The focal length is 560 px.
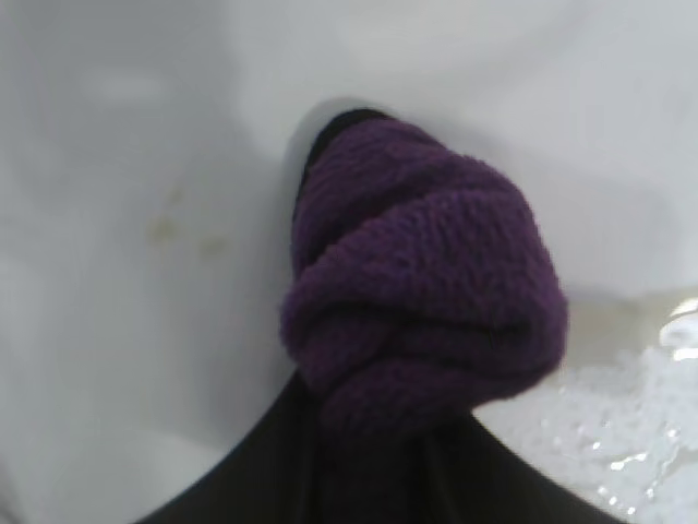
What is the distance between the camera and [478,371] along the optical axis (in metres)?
0.090

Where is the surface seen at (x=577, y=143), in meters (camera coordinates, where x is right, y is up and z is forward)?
(0.050, 0.024, 0.126)

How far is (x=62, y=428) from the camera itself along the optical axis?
14.2cm

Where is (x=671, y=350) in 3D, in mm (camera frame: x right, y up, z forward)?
(74, -23, 131)

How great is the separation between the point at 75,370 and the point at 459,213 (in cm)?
10.5

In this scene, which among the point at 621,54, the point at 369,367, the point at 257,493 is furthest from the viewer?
the point at 621,54

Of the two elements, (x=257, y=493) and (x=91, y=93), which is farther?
(x=91, y=93)

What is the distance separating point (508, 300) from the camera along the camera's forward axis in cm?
9.0

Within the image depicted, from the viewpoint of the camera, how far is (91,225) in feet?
0.444

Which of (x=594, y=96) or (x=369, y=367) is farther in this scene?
(x=594, y=96)

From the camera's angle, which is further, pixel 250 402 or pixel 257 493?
pixel 250 402

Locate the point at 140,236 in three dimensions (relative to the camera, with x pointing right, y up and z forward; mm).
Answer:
(-51, 3, 136)

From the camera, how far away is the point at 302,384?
0.101 m

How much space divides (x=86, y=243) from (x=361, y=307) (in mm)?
78

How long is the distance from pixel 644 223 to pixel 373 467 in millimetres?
83

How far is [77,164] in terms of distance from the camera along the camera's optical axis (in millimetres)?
133

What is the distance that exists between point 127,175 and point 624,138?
0.375 ft

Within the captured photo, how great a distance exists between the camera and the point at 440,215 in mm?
95

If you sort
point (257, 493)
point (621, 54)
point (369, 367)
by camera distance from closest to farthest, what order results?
point (257, 493) → point (369, 367) → point (621, 54)

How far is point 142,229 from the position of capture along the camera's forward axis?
13.6 cm

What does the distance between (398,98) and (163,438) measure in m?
0.101

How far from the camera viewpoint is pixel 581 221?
0.421ft

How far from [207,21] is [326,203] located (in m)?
0.054
